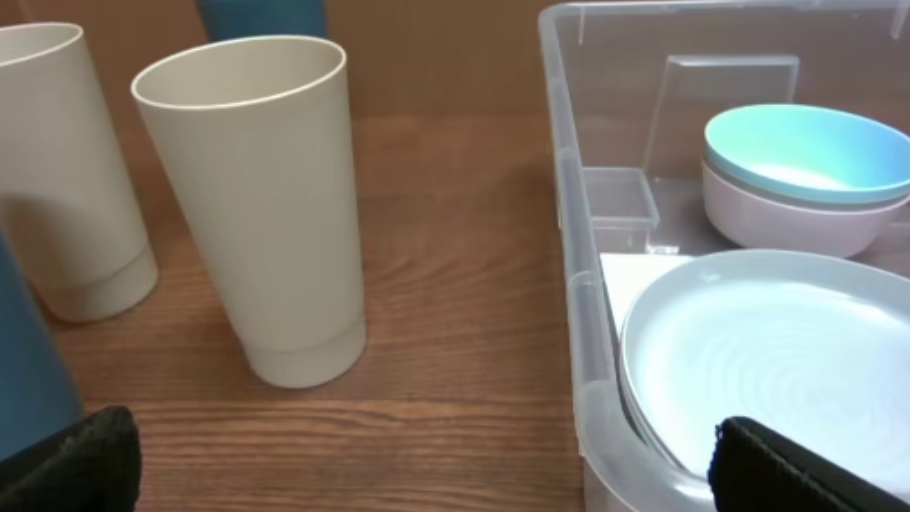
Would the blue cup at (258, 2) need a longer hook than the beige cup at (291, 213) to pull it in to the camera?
yes
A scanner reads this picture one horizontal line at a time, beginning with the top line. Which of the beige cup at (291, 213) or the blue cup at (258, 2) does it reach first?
the blue cup
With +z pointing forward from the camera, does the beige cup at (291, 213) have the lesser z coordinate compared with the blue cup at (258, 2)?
yes
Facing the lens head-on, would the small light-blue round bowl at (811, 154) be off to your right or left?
left
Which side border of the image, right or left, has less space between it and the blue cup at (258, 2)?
left
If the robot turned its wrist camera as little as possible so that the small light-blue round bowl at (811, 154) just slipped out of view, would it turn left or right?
left
